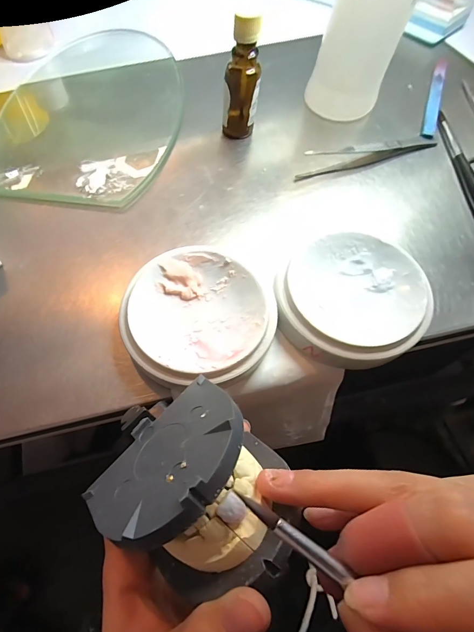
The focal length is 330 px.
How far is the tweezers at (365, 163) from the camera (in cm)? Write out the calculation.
Edges: (296, 182), (428, 141)
Physical span across the line of sight: about 11.0 cm
Apparent span = sqrt((428 - 296)^2 + (182 - 141)^2) = 138 px
Distance = focal length * physical span / apparent span = 330 * 11.0 / 138 = 26.3 cm
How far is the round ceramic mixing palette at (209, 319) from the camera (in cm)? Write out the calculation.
Edges: (118, 318), (277, 318)
Physical span across the line of sight: about 9.8 cm
Apparent span = 277 - 118 = 159 px
Distance = focal length * physical span / apparent span = 330 * 9.8 / 159 = 20.3 cm
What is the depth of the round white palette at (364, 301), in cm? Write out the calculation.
Edges: (276, 300), (434, 301)
Physical span across the line of sight: about 9.8 cm
Apparent span = sqrt((434 - 276)^2 + (301 - 300)^2) = 158 px
Distance = focal length * physical span / apparent span = 330 * 9.8 / 158 = 20.5 cm
